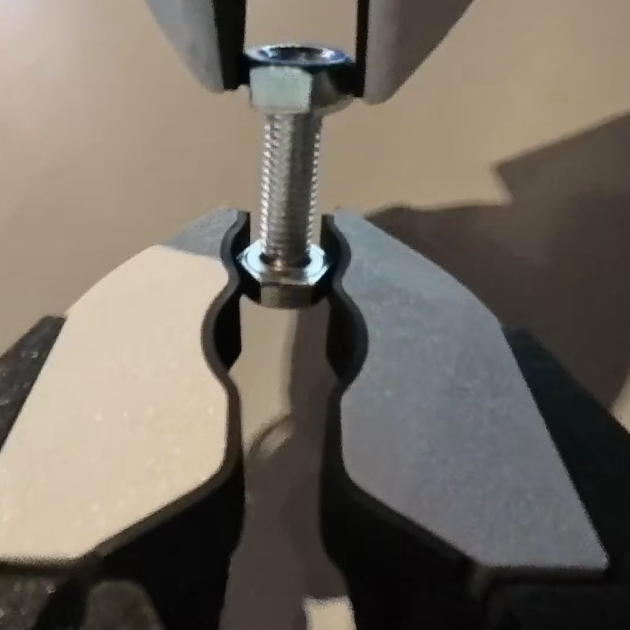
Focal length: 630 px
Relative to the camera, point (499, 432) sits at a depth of 8.0 cm.
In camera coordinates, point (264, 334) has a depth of 23.0 cm.
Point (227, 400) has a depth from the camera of 8.1 cm.
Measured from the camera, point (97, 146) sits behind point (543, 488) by 22.7 cm.
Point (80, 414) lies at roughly 7.9 cm from the camera.
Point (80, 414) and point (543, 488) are 5.5 cm apart.
